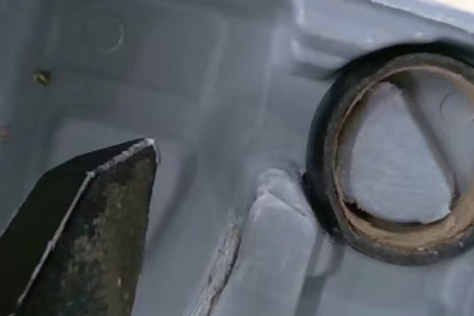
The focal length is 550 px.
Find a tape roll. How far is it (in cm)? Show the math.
Position in the image: (405, 243)
Edge pixels: (365, 254), (462, 61)
Span in the image = √((462 − 365)² + (254 − 61)²) = 216 px
Real span ≈ 4.1 cm
Distance = focal length × real span / span in the image = 550 × 4.1 / 216 = 10.4 cm
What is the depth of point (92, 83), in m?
0.10
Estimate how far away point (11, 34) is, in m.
0.10
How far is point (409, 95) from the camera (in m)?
0.11
